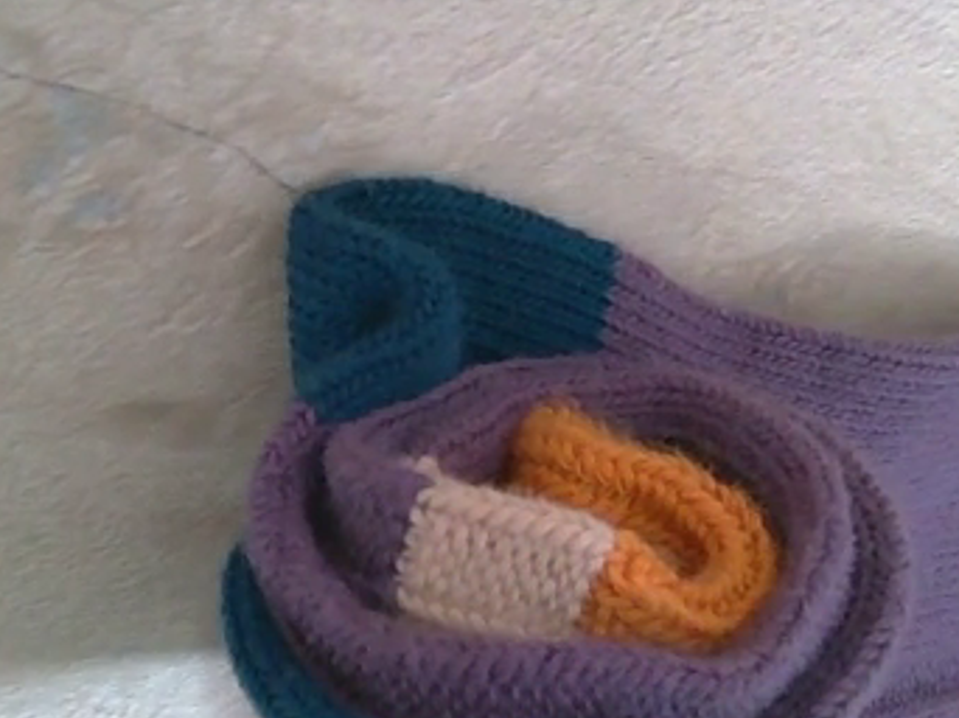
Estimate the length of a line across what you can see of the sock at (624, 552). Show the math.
Physical span ~ 2.6 cm
Endpoints: (425, 489), (761, 596)
Apparent span = sqrt((761 - 425)**2 + (596 - 489)**2) = 353 px
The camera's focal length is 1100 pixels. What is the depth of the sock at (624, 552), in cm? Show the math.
Depth = focal length * physical span / apparent span = 1100 * 2.6 / 353 = 8.1 cm
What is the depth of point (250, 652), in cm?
7.5
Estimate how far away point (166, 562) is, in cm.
10.0
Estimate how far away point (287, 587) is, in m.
0.074
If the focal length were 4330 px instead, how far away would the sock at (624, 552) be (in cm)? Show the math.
Depth = focal length * physical span / apparent span = 4330 * 2.6 / 353 = 31.9 cm
